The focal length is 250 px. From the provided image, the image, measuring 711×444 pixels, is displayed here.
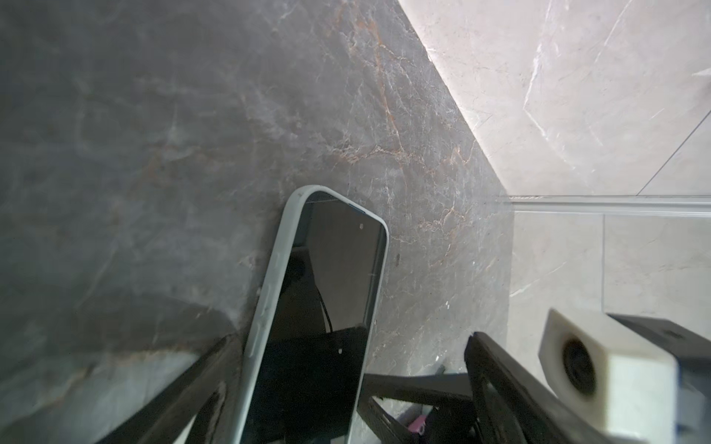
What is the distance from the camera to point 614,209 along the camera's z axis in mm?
579

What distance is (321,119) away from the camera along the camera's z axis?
0.128m

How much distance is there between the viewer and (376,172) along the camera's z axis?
16.8cm

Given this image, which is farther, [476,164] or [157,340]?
[476,164]

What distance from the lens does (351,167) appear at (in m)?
0.148

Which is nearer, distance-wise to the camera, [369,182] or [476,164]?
[369,182]

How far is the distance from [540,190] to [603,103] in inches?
14.33

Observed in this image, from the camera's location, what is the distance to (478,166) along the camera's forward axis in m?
0.367

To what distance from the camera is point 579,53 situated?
0.234 meters

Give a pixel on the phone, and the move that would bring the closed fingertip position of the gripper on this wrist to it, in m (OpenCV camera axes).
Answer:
[319,327], offset (-0.016, 0.000, 0.023)

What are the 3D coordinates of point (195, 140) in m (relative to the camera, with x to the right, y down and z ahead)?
(-0.055, -0.022, 0.085)

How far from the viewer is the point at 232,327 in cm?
9.6

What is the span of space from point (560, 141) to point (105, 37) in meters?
0.499

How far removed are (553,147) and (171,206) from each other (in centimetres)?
51.0

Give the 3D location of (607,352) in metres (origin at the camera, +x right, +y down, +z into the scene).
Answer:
(0.080, 0.042, 0.079)

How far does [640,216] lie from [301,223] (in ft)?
2.646

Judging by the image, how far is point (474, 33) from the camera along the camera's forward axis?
0.757 ft

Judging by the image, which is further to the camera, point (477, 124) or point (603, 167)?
point (603, 167)
